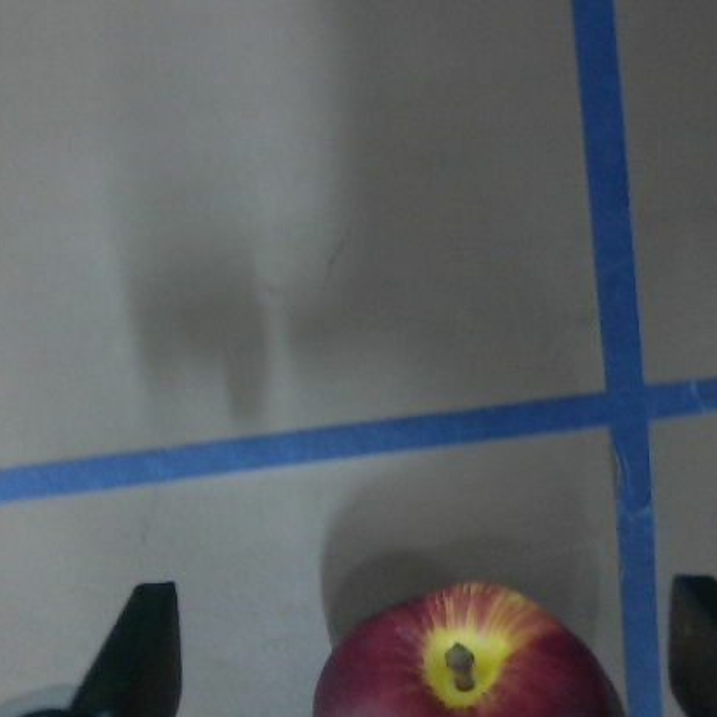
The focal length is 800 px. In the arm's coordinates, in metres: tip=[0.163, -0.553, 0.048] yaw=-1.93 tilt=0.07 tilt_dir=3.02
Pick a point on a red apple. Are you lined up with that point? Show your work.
Red apple: pixel (469, 651)
Spot straight below the gripper: (401, 484)
Offset right in the picture: about 0.014 m
Offset up in the picture: about -0.026 m
Picture right, in the arm's axes = (cos(yaw), sin(yaw)) = (cos(-1.93), sin(-1.93)) = (-0.352, -0.936)
Picture up, in the arm's axes = (-sin(yaw), cos(yaw)) = (0.936, -0.352)
Move = offset right * picture right + offset up * picture up = 0.014 * (-0.352, -0.936) + (-0.026) * (0.936, -0.352) = (-0.029, -0.004) m
New position = tip + move = (0.163, -0.553) + (-0.029, -0.004) = (0.134, -0.557) m
Length of the move = sqrt((-0.029)^2 + (-0.004)^2) = 0.029 m
Lined up (within 0.02 m)? 0.029 >= 0.02, so no
